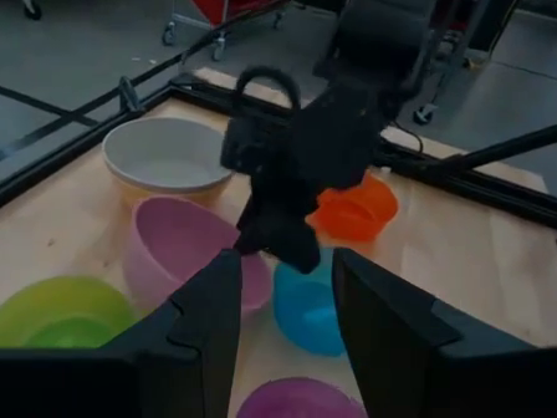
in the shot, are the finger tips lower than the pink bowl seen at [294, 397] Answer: No
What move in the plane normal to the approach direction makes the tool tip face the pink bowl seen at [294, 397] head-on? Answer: Right by 0.9 inches, down by 8.1 inches
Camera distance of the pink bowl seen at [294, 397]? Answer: 12.7 inches
